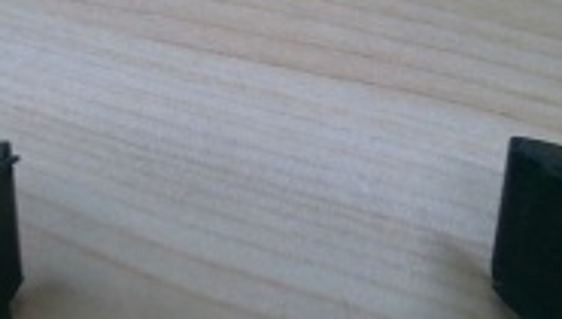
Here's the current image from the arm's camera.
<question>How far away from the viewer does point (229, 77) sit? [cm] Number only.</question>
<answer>13.2</answer>
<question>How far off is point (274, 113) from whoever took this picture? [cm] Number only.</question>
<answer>12.9</answer>
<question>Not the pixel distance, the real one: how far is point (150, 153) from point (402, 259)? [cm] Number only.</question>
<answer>4.9</answer>
